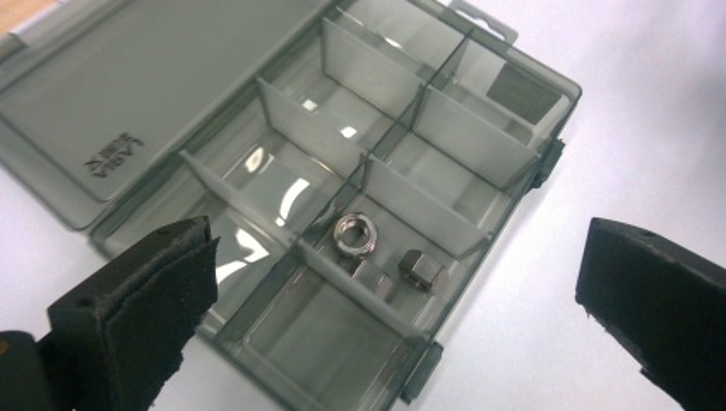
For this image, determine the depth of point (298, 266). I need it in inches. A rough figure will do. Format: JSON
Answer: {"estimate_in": 7}
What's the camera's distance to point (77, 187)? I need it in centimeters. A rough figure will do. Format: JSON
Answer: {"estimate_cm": 18}
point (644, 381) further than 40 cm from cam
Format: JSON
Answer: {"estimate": false}
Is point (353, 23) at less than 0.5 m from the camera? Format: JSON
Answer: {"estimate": true}
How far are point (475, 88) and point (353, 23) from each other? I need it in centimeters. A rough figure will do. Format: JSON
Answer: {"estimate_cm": 9}
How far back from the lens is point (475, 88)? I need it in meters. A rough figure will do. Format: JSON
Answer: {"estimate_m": 0.23}
